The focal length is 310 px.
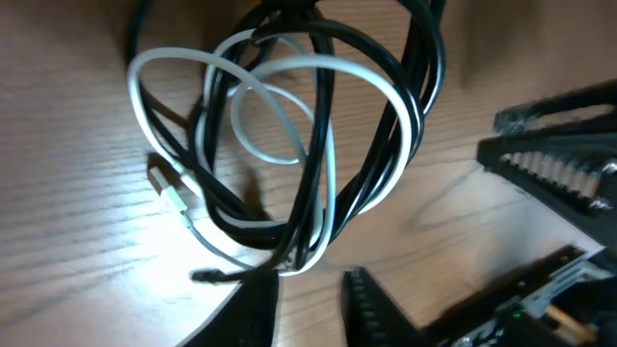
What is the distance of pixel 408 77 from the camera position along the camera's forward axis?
0.10 metres

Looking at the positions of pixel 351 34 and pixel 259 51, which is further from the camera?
pixel 259 51

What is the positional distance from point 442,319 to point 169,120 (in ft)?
1.24

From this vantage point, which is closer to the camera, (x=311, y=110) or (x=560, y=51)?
(x=311, y=110)

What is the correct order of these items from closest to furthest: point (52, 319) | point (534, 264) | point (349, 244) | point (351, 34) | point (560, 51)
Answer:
point (351, 34) → point (52, 319) → point (349, 244) → point (560, 51) → point (534, 264)

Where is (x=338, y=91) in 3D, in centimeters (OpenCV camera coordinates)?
(1.8, -5.2, 19.6)

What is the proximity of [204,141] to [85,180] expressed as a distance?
0.06m

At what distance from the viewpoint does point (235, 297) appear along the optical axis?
7.4cm

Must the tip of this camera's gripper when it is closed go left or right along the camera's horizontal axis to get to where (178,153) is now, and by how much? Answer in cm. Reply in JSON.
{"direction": "left", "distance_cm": 6.6}

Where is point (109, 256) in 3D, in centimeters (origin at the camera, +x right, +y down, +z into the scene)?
(-10.9, 4.5, 16.8)

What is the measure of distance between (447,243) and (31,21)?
0.35m

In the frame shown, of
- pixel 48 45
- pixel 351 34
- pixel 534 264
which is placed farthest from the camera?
pixel 534 264

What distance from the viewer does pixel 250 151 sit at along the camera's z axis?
183 mm

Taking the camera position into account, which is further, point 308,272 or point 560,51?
point 560,51

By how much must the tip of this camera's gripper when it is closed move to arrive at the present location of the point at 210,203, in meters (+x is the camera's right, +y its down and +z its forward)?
(-0.049, -0.019, 0.060)

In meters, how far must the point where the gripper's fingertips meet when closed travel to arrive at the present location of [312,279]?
0.16

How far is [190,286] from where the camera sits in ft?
0.65

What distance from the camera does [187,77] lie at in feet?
0.51

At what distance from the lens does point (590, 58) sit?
1.053 ft

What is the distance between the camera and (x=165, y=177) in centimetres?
16.6

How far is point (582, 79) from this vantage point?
330mm

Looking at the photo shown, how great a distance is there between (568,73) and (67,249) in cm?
43.7

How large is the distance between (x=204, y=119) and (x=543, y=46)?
30.1cm

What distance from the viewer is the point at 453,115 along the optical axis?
0.26 meters

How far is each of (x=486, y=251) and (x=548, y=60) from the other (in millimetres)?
213

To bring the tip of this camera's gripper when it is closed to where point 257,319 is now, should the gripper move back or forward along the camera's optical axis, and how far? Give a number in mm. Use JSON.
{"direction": "back", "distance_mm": 20}

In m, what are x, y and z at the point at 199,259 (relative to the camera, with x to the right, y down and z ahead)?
(-0.069, 0.053, 0.194)
